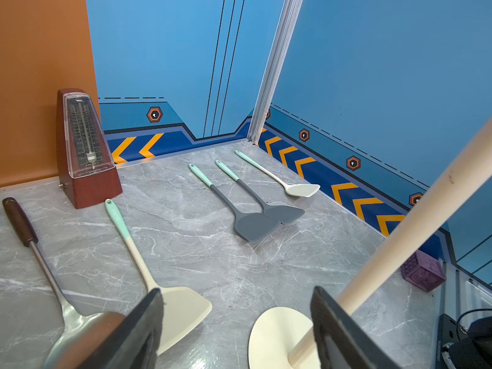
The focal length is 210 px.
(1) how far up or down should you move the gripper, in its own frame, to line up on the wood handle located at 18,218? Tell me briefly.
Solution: Shift 4.8 in down.
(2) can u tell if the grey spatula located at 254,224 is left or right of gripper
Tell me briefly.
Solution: Easy: right.
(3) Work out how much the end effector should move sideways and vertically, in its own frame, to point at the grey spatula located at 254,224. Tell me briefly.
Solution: Move the gripper 1.4 in right and 8.3 in down.
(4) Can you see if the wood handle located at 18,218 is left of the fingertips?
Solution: Yes.
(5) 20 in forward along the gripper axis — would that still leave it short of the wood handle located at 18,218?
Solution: No.
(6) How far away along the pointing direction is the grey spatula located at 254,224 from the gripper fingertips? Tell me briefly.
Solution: The grey spatula located at 254,224 is 12.6 in ahead.
